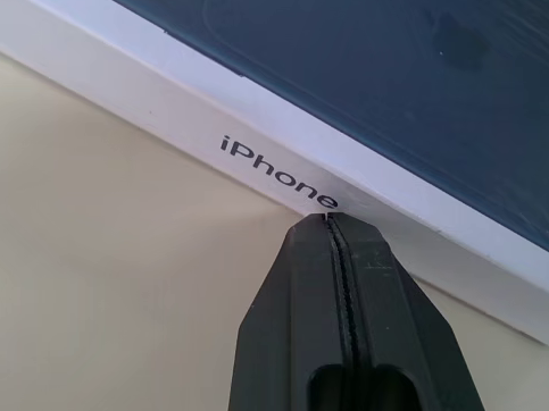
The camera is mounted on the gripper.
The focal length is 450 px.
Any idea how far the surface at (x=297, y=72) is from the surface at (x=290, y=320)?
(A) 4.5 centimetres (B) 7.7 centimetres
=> (A)
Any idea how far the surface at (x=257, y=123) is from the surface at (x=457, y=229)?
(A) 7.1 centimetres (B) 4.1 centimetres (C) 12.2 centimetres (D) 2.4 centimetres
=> (B)
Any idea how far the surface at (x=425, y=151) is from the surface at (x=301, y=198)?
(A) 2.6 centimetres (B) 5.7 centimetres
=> (A)
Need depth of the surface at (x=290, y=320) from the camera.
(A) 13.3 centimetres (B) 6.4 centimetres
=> (B)
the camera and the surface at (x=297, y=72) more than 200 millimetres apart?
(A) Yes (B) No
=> (B)
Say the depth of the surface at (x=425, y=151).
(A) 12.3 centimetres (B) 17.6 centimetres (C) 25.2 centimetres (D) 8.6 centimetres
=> (D)
